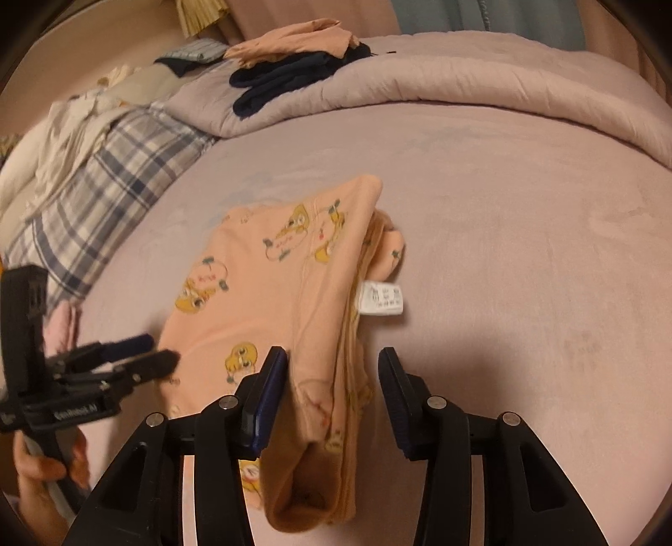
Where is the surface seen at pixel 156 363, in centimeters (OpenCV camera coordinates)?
(-10.7, 4.5, 12.4)

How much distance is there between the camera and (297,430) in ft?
0.301

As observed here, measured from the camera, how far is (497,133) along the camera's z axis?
237 mm

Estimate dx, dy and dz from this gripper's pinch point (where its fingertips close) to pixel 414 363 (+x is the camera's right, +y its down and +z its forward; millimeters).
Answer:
(45, 8, 10)

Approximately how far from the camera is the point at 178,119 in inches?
20.84

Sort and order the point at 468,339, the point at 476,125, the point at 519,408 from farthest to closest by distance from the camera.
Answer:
the point at 476,125, the point at 468,339, the point at 519,408

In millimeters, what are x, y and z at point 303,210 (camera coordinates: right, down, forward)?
(-22, -55, 176)

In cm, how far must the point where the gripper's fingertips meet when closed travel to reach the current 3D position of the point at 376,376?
2.9

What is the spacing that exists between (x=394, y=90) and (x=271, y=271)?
16.26 inches

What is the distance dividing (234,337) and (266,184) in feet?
0.797

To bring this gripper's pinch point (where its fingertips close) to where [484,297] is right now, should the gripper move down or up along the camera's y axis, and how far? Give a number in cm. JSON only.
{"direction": "up", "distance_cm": 3.0}

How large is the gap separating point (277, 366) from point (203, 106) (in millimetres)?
754

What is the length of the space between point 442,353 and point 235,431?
11.8 cm

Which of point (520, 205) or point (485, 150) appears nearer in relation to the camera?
point (520, 205)

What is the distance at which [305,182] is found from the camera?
0.939 feet

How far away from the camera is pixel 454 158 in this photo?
0.231 metres

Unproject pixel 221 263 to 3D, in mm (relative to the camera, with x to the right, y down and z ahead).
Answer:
(-85, -18, 181)

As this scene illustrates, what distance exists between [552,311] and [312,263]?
158 millimetres

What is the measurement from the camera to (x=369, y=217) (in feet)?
0.442

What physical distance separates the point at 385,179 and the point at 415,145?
3.02 inches

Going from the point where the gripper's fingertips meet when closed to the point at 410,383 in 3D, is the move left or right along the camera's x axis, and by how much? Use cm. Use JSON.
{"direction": "right", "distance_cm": 2.6}

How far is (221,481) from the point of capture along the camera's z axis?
4.4 cm

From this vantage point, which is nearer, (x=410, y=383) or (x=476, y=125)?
(x=410, y=383)

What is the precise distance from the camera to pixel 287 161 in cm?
34.4

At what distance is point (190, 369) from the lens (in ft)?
0.464

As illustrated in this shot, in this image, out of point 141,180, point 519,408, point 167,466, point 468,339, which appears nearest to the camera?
point 167,466

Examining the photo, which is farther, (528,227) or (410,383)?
(528,227)
